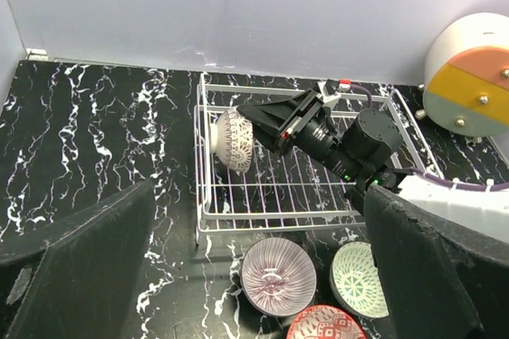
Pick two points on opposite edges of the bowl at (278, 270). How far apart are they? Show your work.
Physical size: about 11.0 cm
Opposite edges: (278, 238), (278, 316)
Size in pixels = 316 - 238 = 78 px
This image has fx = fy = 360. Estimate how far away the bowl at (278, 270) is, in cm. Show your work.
Distance from the camera = focal length * physical size / size in pixels = 360 * 11.0 / 78 = 50.8 cm
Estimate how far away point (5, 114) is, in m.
0.623
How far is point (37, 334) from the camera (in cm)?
7.3
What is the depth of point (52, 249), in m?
0.078
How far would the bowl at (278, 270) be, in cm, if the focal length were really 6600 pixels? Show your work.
Distance from the camera = focal length * physical size / size in pixels = 6600 * 11.0 / 78 = 930.8 cm
